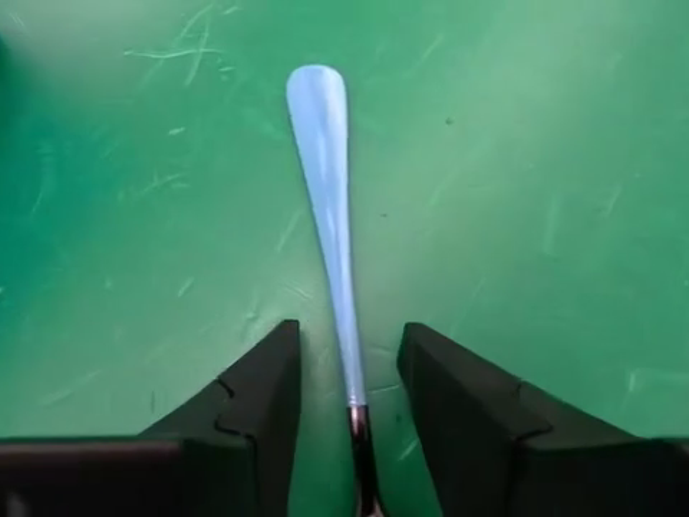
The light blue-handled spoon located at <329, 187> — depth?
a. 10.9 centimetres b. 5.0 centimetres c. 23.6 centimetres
a

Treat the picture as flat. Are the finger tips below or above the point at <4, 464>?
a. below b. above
b

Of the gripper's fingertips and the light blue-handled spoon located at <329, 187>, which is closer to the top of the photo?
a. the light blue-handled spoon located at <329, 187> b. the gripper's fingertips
a

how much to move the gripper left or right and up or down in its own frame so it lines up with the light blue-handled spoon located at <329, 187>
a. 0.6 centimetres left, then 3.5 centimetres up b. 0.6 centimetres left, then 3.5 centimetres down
a

